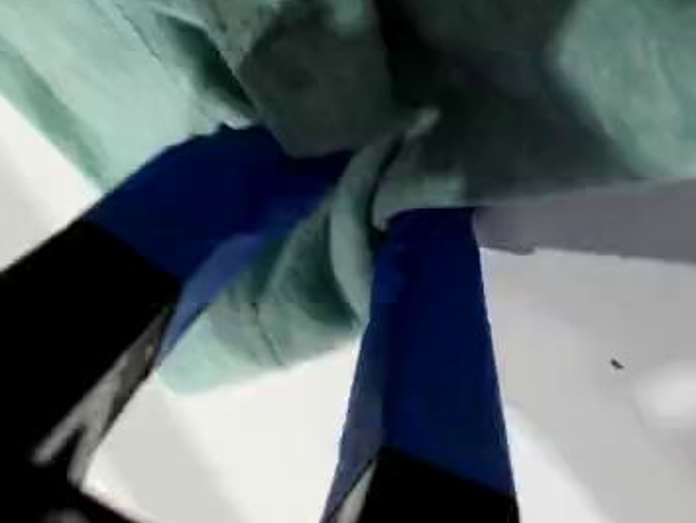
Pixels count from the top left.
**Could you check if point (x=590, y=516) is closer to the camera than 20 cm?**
Yep

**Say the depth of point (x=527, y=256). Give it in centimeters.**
Point (x=527, y=256) sits about 14.3 cm away.

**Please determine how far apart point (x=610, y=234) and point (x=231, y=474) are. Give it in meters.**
Estimated: 0.110 m.

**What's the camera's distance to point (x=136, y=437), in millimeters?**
It's roughly 224 mm from the lens.

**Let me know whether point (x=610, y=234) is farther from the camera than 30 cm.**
Nope

